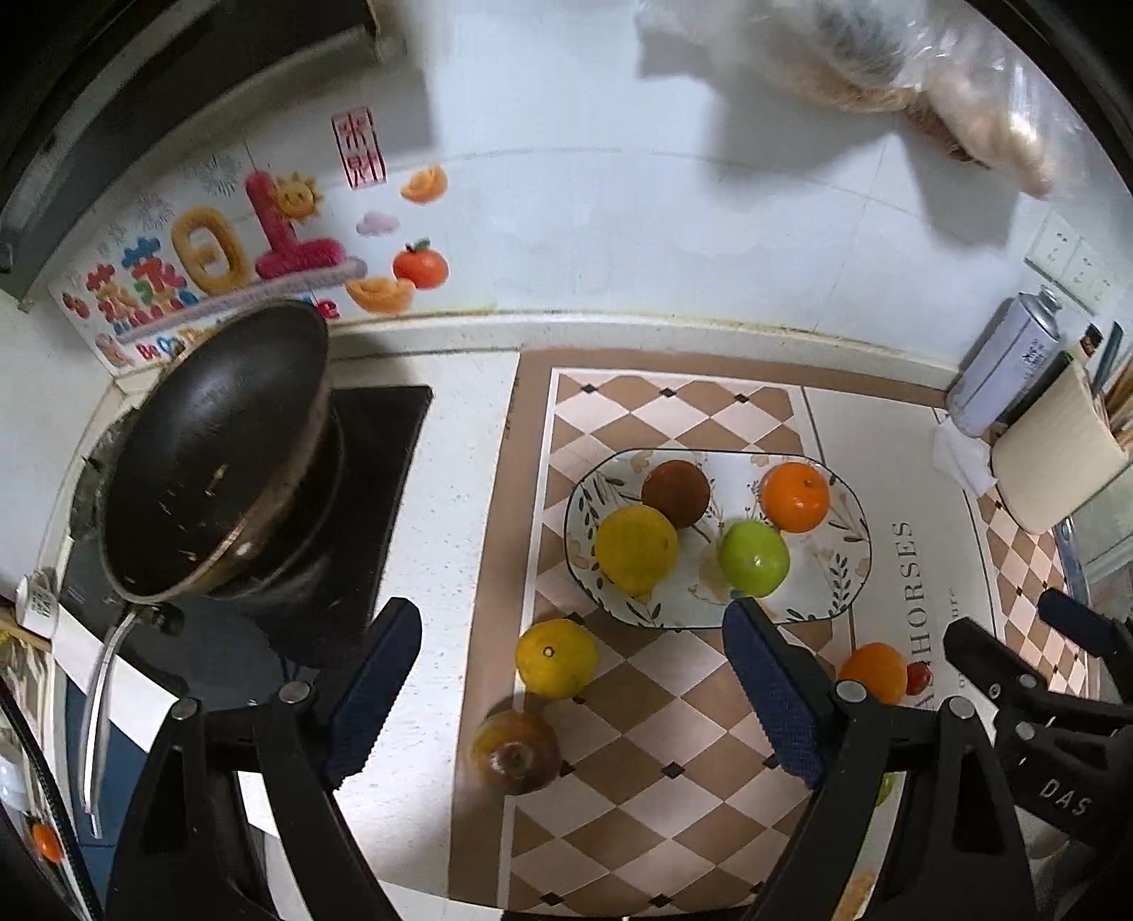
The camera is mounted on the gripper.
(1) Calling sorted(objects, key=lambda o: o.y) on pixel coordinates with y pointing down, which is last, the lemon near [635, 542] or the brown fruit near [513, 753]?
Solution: The brown fruit
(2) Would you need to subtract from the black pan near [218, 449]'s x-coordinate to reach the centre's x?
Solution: No
